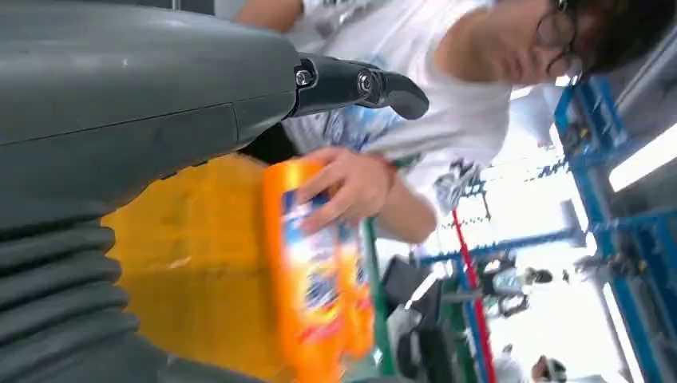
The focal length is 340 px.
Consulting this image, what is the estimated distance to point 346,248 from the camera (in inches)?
19.93

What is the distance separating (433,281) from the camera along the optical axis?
1025 millimetres
